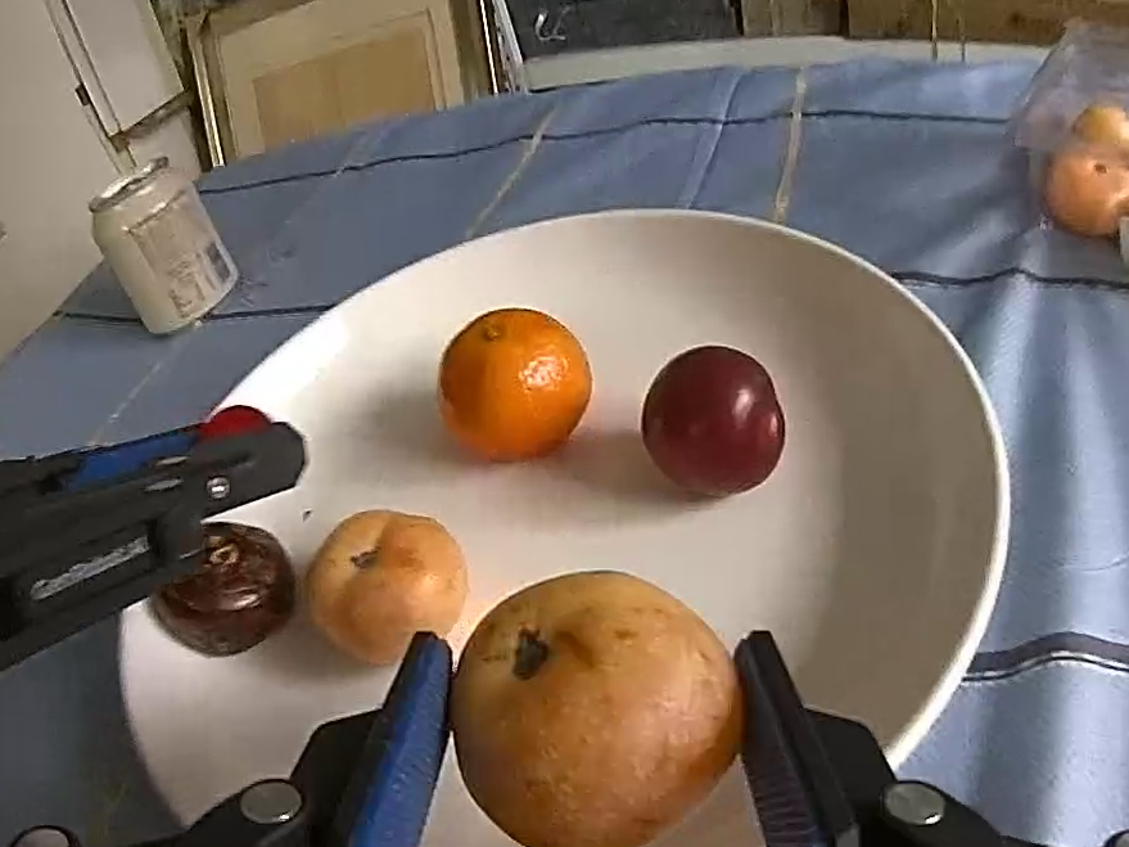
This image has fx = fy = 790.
### Is the orange located at (511, 381) nearer the camera than the white plate, or is it the reverse?
the white plate

### Any idea how wide the orange located at (511, 381) is?
approximately 46 mm

### How distant is the white plate located at (868, 548) from the orange located at (511, 381)?
approximately 109 mm

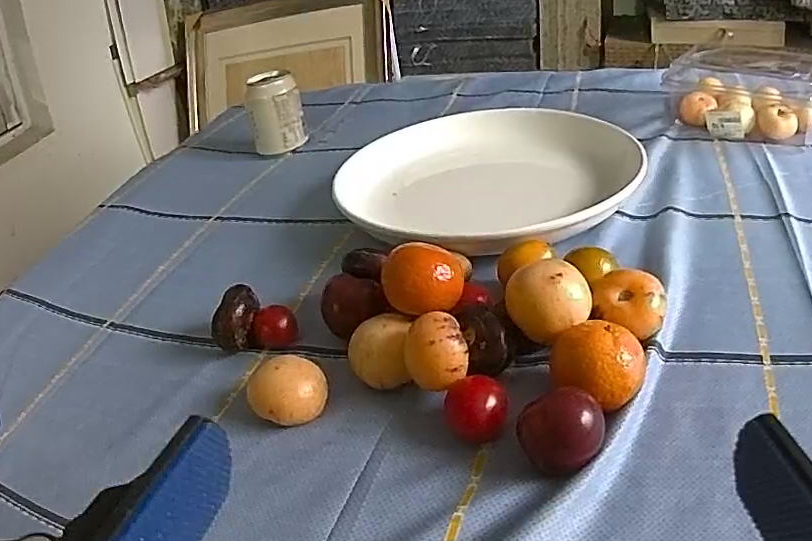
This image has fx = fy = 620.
### Is the white bowl nearer the camera than the red apple located at (476, 402), or is it the reverse?
the red apple

### Any idea how wide the red apple located at (476, 402) is?
approximately 30 mm

### How distant is the white can located at (270, 95) from the red apple located at (476, 402)?
approximately 482 mm

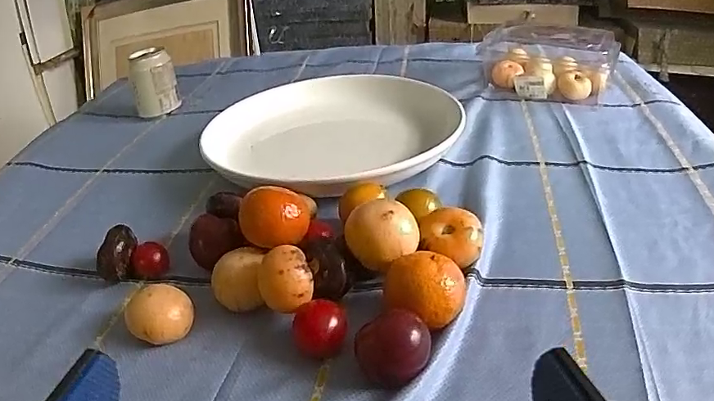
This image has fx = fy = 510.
### Is the white can nearer the camera than the white plate, or is it the reverse?
the white plate

### How distant is the red apple located at (393, 349) from the white can located at (151, 75)?
approximately 521 mm

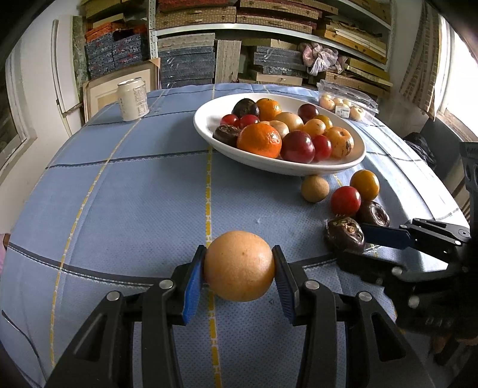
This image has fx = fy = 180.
### Is the tan round fruit located at (239, 267) nearer the camera than the white bowl, or is it the reverse?
the tan round fruit

### How distant is the white bowl located at (208, 116) from the tan round fruit located at (239, 267)?
approximately 234 mm

